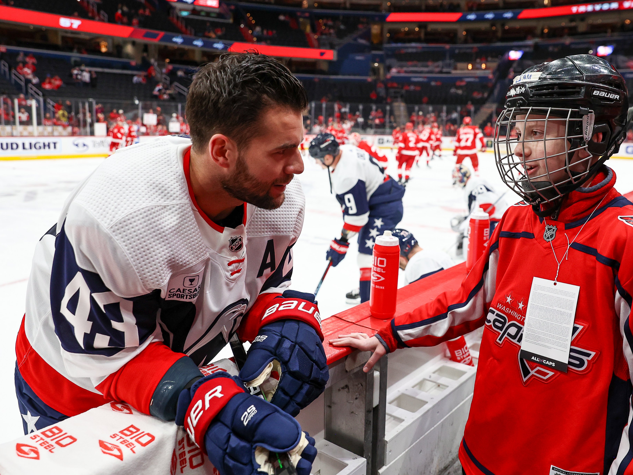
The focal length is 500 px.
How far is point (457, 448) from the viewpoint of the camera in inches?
75.8

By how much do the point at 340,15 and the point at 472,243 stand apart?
33462mm

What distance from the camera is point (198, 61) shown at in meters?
27.4

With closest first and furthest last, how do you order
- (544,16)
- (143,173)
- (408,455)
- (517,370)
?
(143,173), (517,370), (408,455), (544,16)

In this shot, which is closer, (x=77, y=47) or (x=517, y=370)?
(x=517, y=370)

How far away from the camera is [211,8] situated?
1138 inches

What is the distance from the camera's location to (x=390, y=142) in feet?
66.1

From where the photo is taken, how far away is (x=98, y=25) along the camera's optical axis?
2169 centimetres

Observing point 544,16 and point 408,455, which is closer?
point 408,455

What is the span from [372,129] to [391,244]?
20156 mm

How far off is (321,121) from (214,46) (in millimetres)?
9002

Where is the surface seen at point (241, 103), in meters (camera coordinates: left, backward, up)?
(0.15, -1.01, 0.27)

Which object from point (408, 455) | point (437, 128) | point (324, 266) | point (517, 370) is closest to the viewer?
point (517, 370)

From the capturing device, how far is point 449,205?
7.80 metres

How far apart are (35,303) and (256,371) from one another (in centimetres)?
54

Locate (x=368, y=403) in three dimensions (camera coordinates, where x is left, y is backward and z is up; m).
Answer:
(-0.14, -1.39, -0.46)

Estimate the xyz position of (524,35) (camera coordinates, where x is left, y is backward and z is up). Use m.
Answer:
(-13.09, -31.00, 12.74)

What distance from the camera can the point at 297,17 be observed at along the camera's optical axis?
3239 centimetres

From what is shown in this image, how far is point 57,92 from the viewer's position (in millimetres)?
20243

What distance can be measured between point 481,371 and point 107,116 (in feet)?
54.3

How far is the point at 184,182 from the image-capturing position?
3.40 ft

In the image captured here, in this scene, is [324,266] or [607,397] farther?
[324,266]

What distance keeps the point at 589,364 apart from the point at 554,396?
0.12 meters
